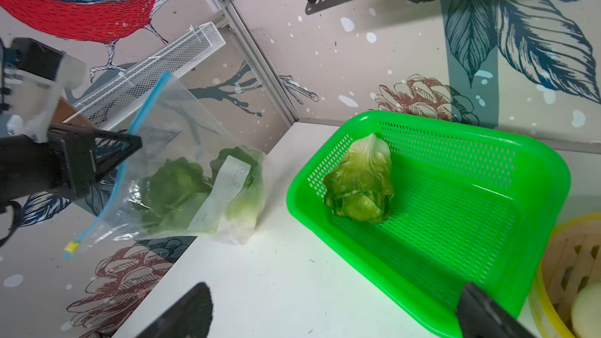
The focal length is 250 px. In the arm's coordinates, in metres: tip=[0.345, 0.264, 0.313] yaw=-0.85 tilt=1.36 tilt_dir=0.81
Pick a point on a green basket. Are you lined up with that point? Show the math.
Green basket: at (482, 183)
Where the gripper would land, going straight down: below the picture
Offset right in the picture ≈ 0.153 m
Offset up in the picture ≈ 0.250 m
Picture right, in the arm's axes = (cos(yaw), sin(yaw)) = (cos(-0.85), sin(-0.85)) = (0.660, -0.751)
Picture up, in the arm's axes = (-sin(yaw), cos(yaw)) = (0.751, 0.660)
Move = offset right × picture right + offset up × picture up = 0.153 × (0.660, -0.751) + 0.250 × (0.751, 0.660) = (0.289, 0.050) m
Target = tip + move = (0.345, 0.264) + (0.289, 0.050) = (0.634, 0.314) m
Distance to move = √(0.289² + 0.050²) = 0.293 m
Lined up (within 0.02 m)? 0.293 ≥ 0.02, so no
